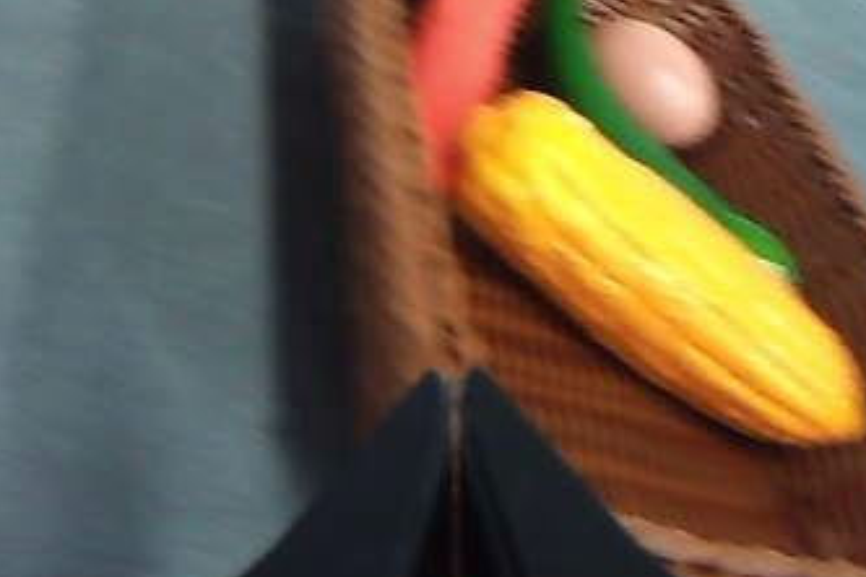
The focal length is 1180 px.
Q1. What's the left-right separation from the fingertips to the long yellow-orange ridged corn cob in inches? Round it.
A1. right by 2

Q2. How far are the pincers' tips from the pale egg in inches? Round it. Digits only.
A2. 13

